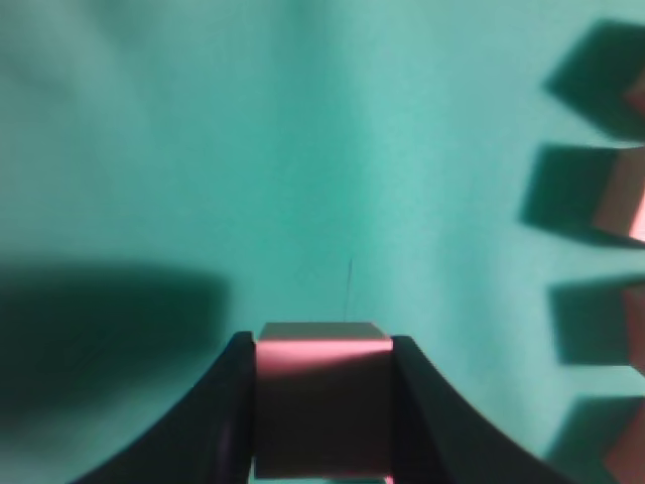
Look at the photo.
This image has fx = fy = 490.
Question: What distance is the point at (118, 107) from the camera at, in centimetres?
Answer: 18.7 centimetres

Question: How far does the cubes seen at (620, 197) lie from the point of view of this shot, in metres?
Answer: 0.163 metres

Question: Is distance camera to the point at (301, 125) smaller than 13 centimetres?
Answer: No

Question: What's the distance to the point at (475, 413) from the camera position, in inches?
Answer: 3.3 inches

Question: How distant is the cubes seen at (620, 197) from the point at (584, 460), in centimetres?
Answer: 9.8 centimetres

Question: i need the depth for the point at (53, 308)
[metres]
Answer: 0.196 metres

